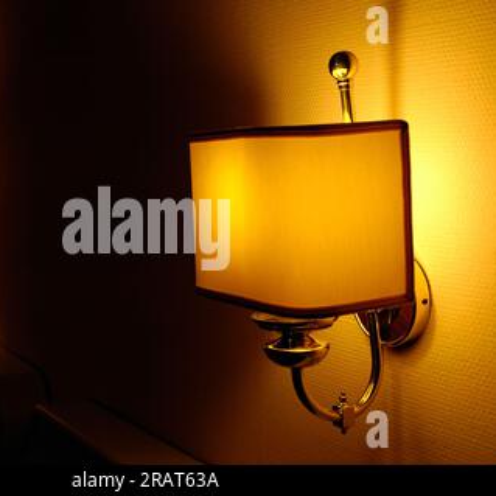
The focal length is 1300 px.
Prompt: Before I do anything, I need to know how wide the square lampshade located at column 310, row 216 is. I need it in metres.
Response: 0.20 m

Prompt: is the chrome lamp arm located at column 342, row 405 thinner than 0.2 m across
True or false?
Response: True

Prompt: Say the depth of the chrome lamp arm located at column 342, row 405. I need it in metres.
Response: 1.43 m

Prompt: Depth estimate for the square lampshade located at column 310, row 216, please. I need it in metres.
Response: 1.29 m

